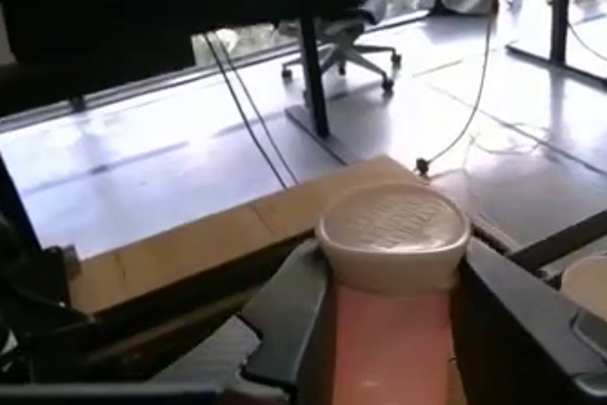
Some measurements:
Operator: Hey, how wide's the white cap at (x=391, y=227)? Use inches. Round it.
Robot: 1 in
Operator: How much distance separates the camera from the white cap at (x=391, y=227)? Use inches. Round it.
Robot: 4 in
